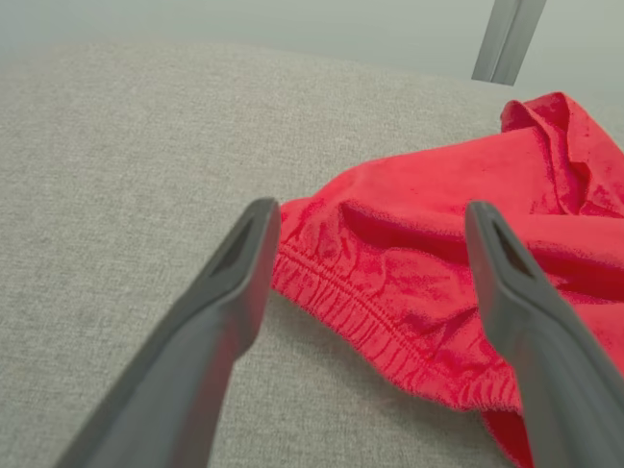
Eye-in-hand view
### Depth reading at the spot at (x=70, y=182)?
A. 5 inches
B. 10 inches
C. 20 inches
B.

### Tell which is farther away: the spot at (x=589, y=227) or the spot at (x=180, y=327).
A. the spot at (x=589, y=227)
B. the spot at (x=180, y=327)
A.

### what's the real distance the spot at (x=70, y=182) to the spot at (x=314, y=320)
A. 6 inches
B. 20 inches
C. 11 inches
A.

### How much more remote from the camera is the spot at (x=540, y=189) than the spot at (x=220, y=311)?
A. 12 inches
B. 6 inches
B.

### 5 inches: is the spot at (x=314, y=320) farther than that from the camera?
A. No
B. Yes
B.

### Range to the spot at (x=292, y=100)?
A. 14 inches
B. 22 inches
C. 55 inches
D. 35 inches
A.

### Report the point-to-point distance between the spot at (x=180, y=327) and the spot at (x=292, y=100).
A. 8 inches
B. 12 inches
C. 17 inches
B.

